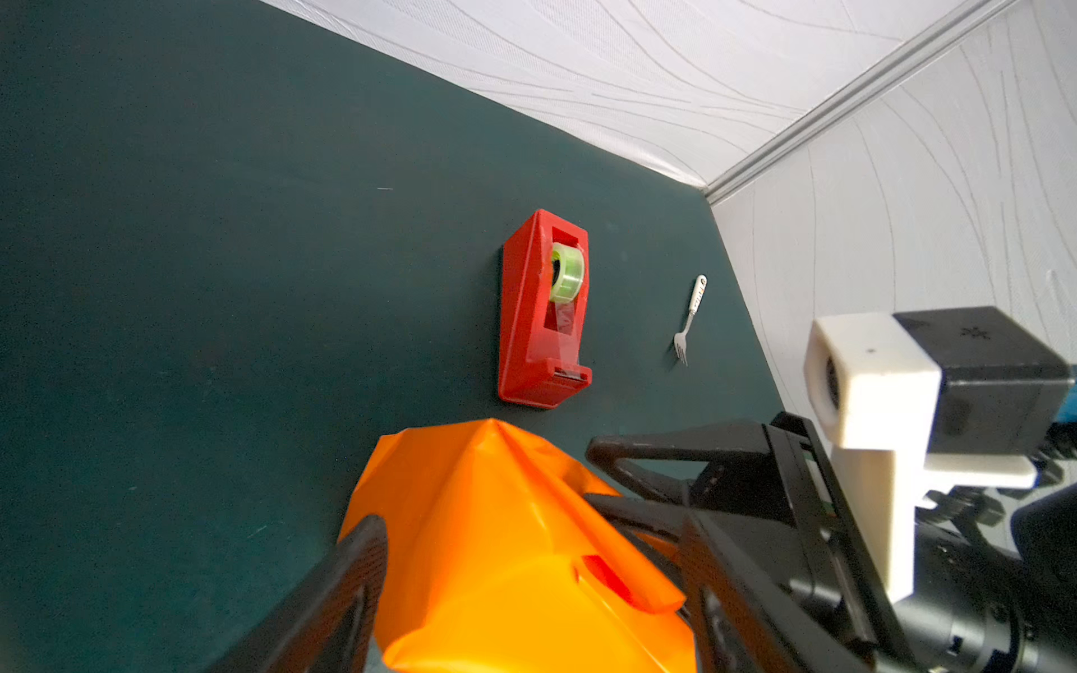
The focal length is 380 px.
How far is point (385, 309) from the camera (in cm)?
29.3
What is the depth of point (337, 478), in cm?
23.8
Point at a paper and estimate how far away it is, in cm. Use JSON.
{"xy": [495, 571], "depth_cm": 13.2}
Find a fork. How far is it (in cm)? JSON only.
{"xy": [694, 306], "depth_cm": 54.1}
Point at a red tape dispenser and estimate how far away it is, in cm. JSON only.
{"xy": [530, 326], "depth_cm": 30.5}
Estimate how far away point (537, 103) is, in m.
0.483
